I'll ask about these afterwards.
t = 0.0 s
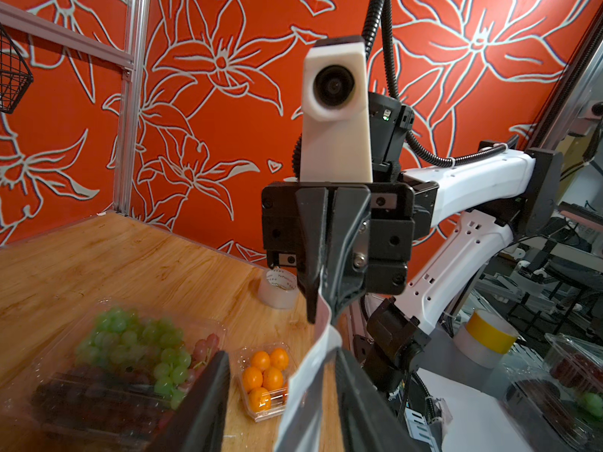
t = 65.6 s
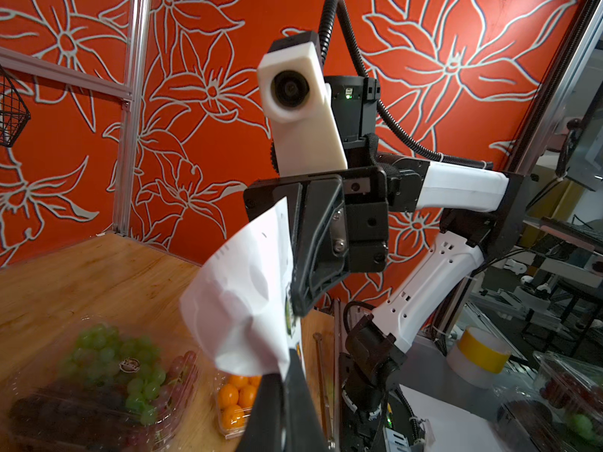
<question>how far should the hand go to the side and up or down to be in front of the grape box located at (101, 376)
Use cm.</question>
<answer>left 22.1 cm / down 21.9 cm</answer>
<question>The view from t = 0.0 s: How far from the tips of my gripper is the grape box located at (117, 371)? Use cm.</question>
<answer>28.9 cm</answer>
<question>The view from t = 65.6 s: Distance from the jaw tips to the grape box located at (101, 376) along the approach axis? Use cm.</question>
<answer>13.6 cm</answer>
